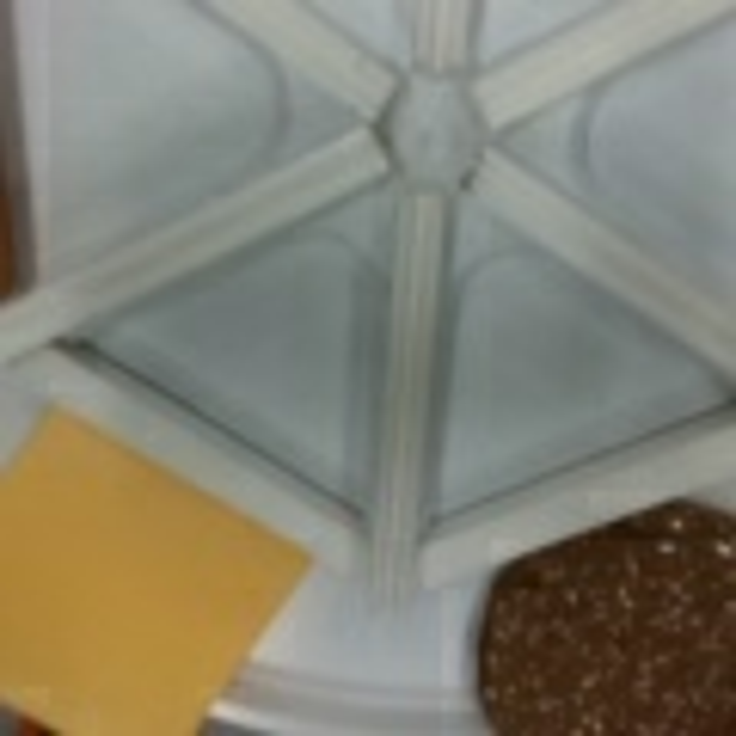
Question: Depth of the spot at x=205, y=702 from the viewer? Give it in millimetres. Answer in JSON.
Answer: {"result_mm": 205}

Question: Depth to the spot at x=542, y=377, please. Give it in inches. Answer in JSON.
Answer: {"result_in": 7.3}

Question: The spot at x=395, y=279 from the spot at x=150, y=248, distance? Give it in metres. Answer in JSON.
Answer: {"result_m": 0.045}

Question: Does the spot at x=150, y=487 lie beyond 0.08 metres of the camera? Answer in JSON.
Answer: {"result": true}

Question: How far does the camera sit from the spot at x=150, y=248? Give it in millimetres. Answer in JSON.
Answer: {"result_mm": 167}

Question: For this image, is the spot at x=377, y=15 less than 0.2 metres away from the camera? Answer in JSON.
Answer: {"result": true}

